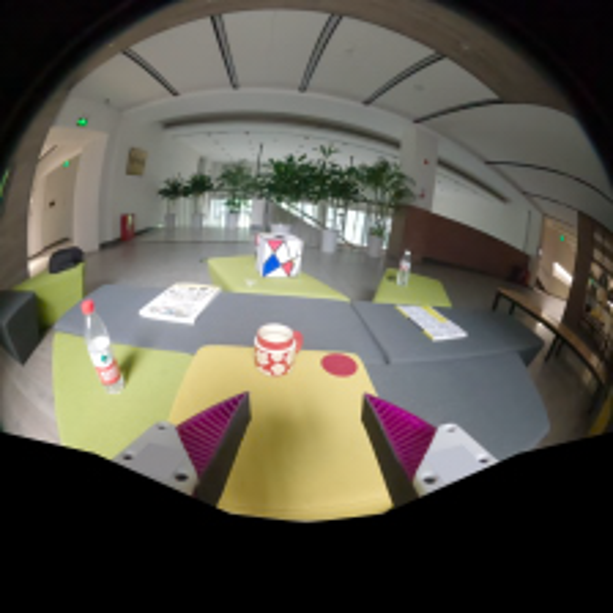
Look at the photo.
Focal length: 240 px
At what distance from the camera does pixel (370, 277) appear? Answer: I'd estimate 3.08 m.
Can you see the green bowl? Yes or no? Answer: no
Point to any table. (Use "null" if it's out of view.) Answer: (288, 466)
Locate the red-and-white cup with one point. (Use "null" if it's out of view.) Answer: (275, 348)
